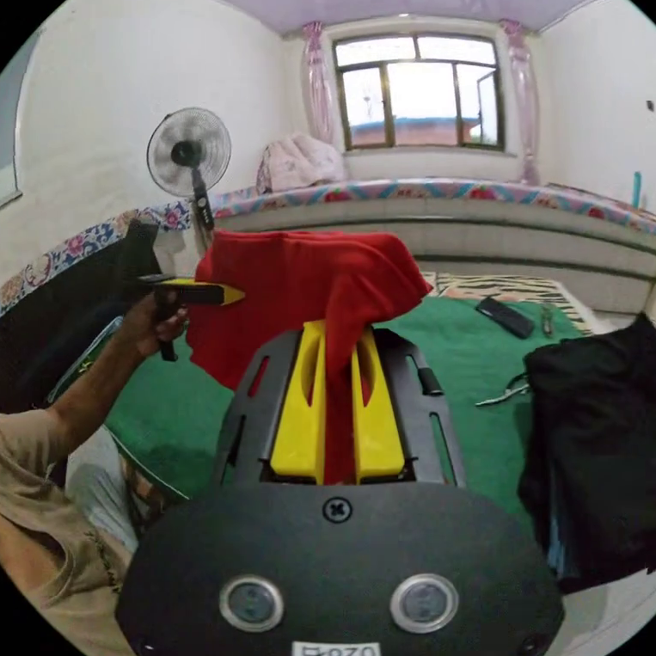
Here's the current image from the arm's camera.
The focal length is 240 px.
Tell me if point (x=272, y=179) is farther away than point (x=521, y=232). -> Yes
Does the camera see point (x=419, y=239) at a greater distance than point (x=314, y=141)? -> No
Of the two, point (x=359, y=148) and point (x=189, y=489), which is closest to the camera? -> point (x=189, y=489)
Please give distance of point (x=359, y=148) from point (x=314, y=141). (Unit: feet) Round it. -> 3
